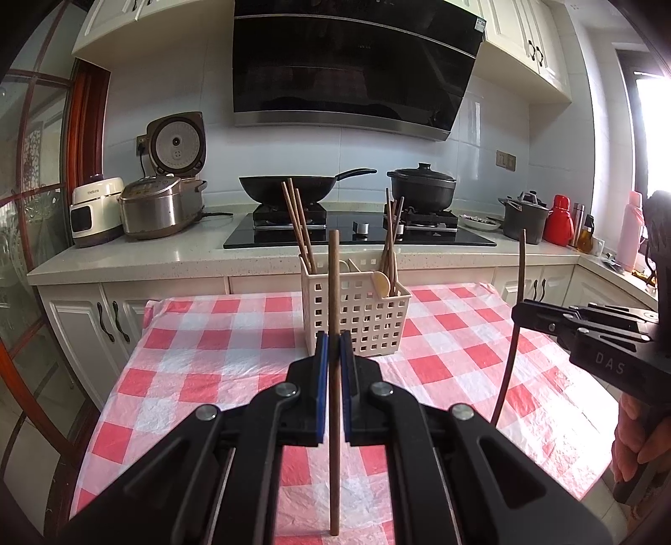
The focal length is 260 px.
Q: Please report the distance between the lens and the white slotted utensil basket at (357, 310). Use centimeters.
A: 34.6 cm
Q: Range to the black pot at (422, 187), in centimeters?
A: 76.3 cm
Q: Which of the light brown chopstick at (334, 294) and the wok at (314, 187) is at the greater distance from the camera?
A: The wok
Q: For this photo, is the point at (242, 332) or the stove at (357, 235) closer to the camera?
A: The point at (242, 332)
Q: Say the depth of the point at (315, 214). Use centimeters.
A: 74.7 cm
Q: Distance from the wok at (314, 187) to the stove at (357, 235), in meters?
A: 0.183 m
